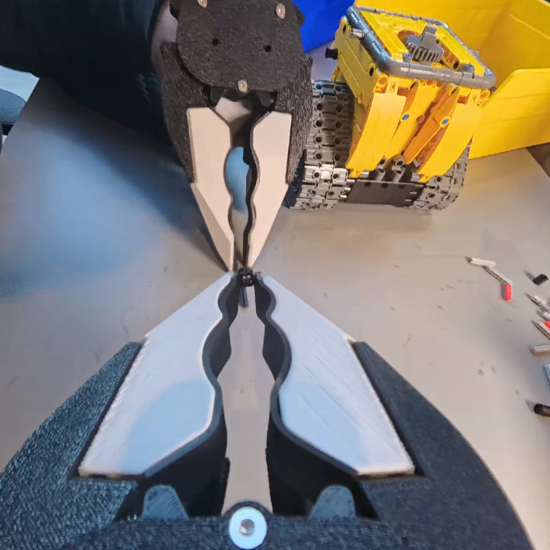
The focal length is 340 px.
[INFO] depth reading for the point at <406, 111> (metres): 0.251
[INFO] the point at <280, 258> depth (from camera) (metres): 0.266
[INFO] the point at <75, 437> z distance from camera (metres): 0.063
[INFO] farther from camera (the point at <219, 364> vs the point at <452, 364>): point at <452, 364>
[INFO] the point at <398, 47> z distance from camera (metres): 0.246
[INFO] true distance the point at <280, 258> to the point at <452, 364> (metres): 0.145
[INFO] spatial distance the point at <398, 47> to the point at <106, 246> (metres): 0.237
